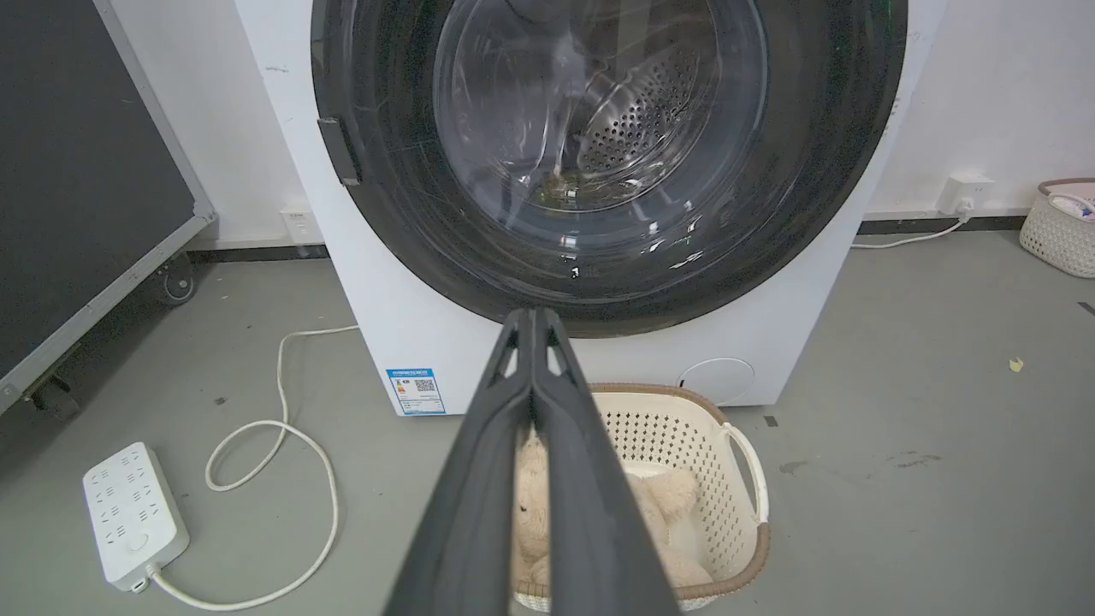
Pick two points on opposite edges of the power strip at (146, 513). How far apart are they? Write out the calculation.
Actual size ≈ 11.2 cm
Opposite edges: (94, 534), (175, 502)
Size in pixels = √((175 - 94)² + (534 - 502)²) = 87 px
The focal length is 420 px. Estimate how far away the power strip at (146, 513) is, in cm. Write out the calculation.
Depth = focal length × actual size / size in pixels = 420 × 11.2 / 87 = 54.1 cm
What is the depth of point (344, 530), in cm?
56.7
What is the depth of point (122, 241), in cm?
82.7
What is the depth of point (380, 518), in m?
0.577
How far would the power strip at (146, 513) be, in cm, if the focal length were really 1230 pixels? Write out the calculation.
Depth = focal length × actual size / size in pixels = 1230 × 11.2 / 87 = 158.3 cm
